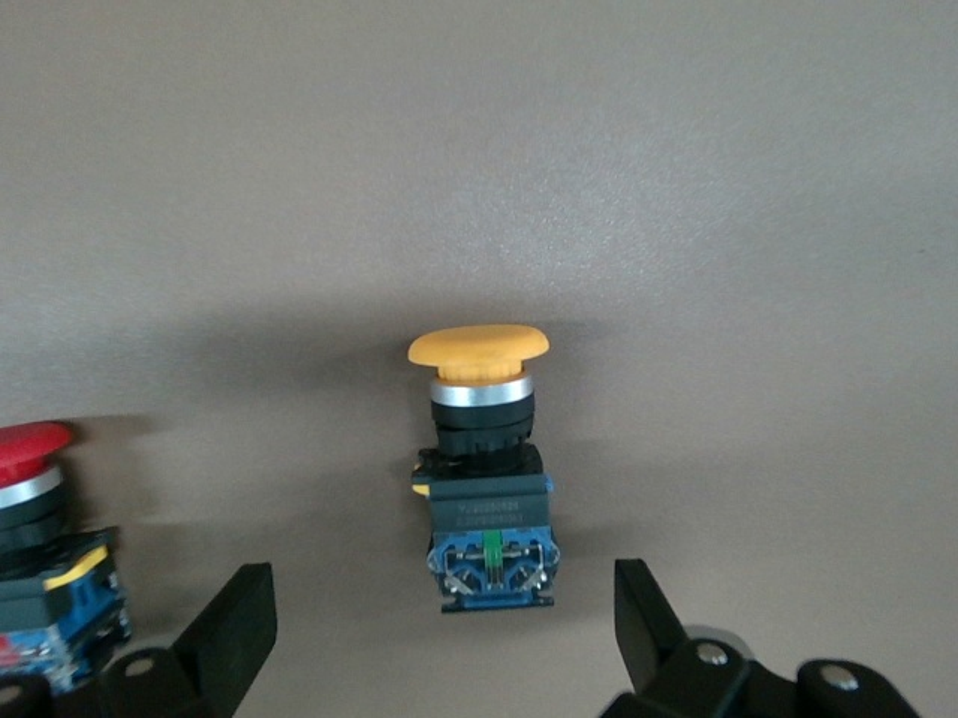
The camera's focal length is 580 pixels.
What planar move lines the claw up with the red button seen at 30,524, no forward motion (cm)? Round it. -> 12 cm to the left / 1 cm up
